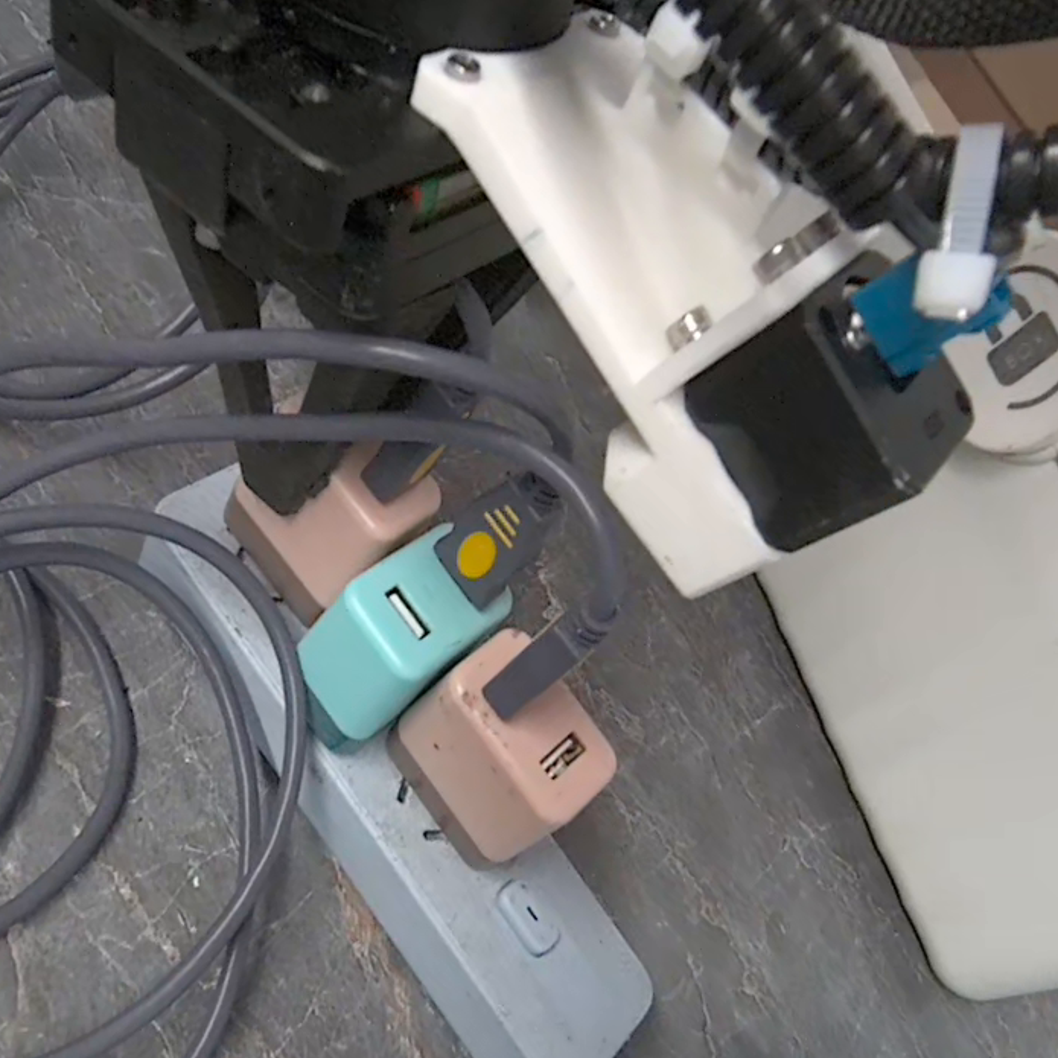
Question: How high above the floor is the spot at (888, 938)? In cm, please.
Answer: ~0.0 cm

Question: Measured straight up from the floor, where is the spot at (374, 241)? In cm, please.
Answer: ~14.4 cm

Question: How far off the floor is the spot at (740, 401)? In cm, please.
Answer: ~16.4 cm

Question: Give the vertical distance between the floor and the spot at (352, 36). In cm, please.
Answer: ~15.7 cm

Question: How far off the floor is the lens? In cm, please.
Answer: ~24.8 cm

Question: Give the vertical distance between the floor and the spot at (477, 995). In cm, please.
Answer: ~2.4 cm

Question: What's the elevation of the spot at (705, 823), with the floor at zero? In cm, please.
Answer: ~0.0 cm

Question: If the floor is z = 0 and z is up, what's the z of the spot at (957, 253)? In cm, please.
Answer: ~20.1 cm

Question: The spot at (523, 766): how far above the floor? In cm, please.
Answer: ~7.2 cm

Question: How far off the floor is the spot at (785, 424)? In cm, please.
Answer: ~16.7 cm

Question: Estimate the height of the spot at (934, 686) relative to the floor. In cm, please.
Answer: ~5.7 cm

